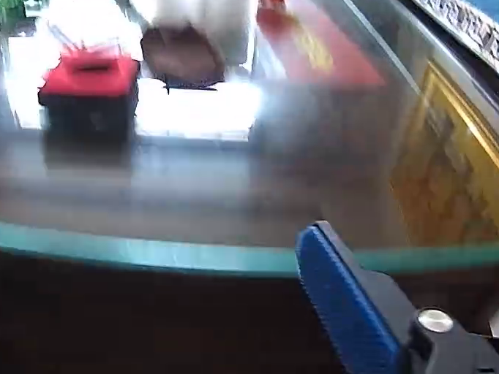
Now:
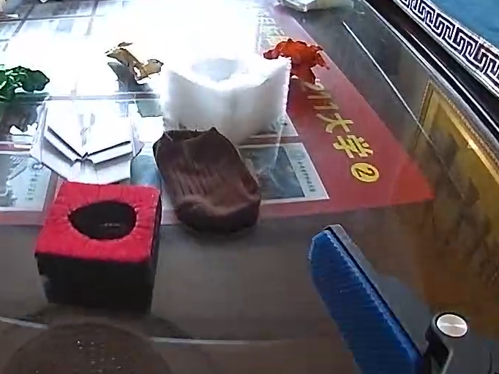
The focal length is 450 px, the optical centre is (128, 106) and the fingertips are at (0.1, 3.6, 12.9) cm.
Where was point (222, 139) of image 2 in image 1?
[196, 32]
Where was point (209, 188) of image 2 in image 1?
[183, 61]
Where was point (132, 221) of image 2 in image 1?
[116, 72]
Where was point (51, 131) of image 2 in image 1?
[55, 28]
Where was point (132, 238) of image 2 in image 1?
[116, 80]
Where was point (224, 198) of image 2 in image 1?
[195, 68]
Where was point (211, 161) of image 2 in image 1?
[185, 44]
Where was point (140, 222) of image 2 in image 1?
[122, 72]
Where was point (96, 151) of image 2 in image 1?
[91, 45]
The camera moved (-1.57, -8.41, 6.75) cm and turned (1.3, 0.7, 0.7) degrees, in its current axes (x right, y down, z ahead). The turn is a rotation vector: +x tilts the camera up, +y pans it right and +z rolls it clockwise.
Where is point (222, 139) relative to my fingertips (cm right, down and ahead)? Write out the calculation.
Match in image 1: (196, 32)
Lens distortion: small
Corrected for the turn = (196, 32) rotated by (-1.3, -0.7, -0.7) degrees = (189, 42)
Disparity in y = 42 − 139 = -97 px
Pixels from centre = 42 − 106 = -64 px
Depth = (focal length × move down − pixels from centre × move ahead) / disparity = (450 × (-8.41) − (-64) × 6.75) / (-97) = (-3784.5 − (-432)) / (-97) = -3352.5 / (-97) = 34.6 cm
Right of the camera = (x − centre x) × depth / focal length = (222 − 128) × 34.6 / 450 = 7.2 cm
Down from the camera = (y − centre y) × depth / focal length = (139 − 106) × 34.6 / 450 = 2.5 cm
From the fingertips = (right, down, depth) − fingertips = (7.2, 2.5, 34.6) − (0.1, 3.6, 12.9) = (7.1, -1.1, 21.7) cm
Would the fingertips close on that exact spot? no
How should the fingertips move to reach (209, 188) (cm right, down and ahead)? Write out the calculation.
Match in image 1: (183, 61)
Lens distortion: small
Corrected for the turn = (183, 61) rotated by (-1.3, -0.7, -0.7) degrees = (177, 71)
Disparity in y = 71 − 188 = -117 px
Pixels from centre = 71 − 106 = -35 px
Depth = (focal length × move down − pixels from centre × move ahead) / disparity = (450 × (-8.41) − (-35) × 6.75) / (-117) = (-3784.5 − (-236.25)) / (-117) = -3548.25 / (-117) = 30.3 cm
Right of the camera ≈ 5.6 cm
Down from the camera ≈ 5.7 cm
From the fingertips = (right, down, depth) − fingertips = (5.6, 5.7, 30.3) − (0.1, 3.6, 12.9) = (5.5, 2.1, 17.4) cm
Would the fingertips close on that exact spot? no
